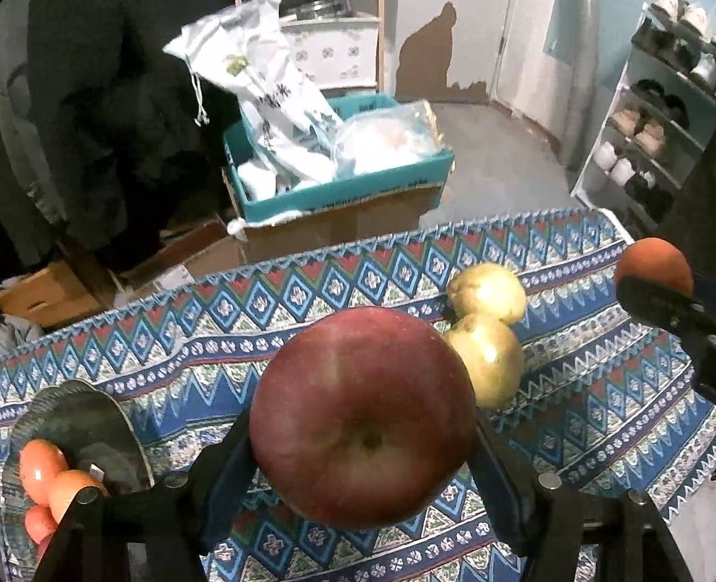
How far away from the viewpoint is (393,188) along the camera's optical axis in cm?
50.9

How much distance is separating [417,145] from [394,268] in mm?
293

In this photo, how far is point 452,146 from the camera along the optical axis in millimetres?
1246

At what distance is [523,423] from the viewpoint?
10.14 inches

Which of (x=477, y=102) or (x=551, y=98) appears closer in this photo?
(x=551, y=98)

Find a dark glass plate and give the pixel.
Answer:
(79, 420)

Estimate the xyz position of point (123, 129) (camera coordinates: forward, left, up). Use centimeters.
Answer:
(39.8, 37.6, 27.2)

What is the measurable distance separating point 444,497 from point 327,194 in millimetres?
403

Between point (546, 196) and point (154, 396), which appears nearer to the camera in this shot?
point (154, 396)

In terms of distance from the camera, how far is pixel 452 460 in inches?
3.22

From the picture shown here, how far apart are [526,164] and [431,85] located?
0.663 meters

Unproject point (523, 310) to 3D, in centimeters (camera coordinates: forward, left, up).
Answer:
(27.8, -15.0, -1.5)

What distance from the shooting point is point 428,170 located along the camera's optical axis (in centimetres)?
51.2

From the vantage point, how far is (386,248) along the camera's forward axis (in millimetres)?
339

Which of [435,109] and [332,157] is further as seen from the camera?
[435,109]

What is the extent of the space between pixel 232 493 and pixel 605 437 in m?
0.337

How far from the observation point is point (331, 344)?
0.283 ft

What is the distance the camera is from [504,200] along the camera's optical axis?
1041 millimetres
